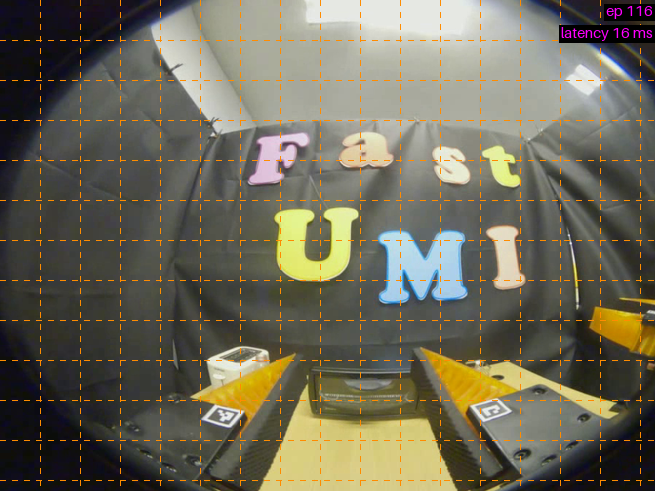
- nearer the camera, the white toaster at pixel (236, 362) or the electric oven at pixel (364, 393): the electric oven
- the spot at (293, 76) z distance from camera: 79 inches
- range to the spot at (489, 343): 28 inches
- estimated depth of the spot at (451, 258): 34 inches
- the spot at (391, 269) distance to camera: 35 inches
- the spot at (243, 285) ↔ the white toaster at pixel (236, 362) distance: 16 inches
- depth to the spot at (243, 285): 37 inches
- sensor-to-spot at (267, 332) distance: 35 inches
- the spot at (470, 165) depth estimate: 39 inches
